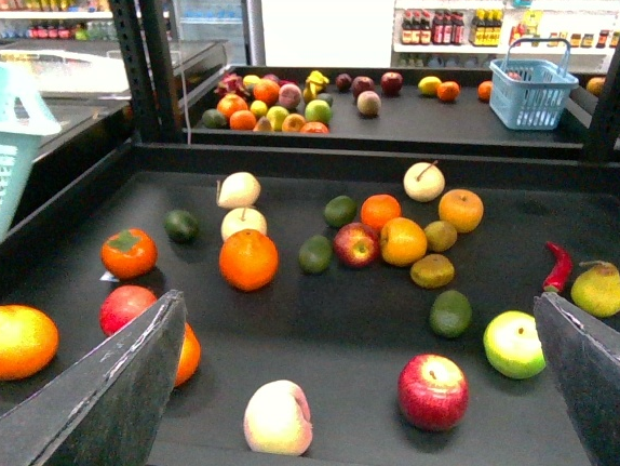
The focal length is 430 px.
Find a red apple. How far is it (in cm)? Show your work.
Location: (433, 385)
Opposite edges: (433, 355), (433, 430)
Apparent size = 430 − 355 = 75 px
Actual size ≈ 8.4 cm
Depth = focal length × actual size / apparent size = 430 × 8.4 / 75 = 48.2 cm
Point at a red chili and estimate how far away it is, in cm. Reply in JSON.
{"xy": [555, 281], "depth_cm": 73.4}
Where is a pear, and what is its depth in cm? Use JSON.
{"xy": [598, 292], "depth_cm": 67.0}
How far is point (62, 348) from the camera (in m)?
0.62
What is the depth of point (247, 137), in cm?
116.9
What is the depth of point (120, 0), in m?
0.95
